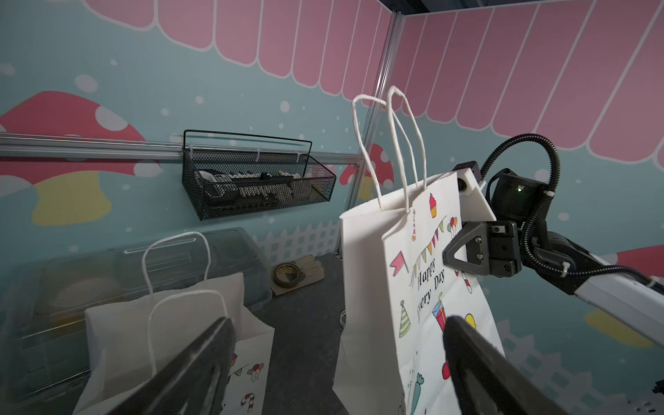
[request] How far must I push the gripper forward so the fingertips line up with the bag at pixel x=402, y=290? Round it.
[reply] 3 inches along the approach axis.
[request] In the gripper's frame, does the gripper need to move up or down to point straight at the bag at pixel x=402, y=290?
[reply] The gripper should go down.
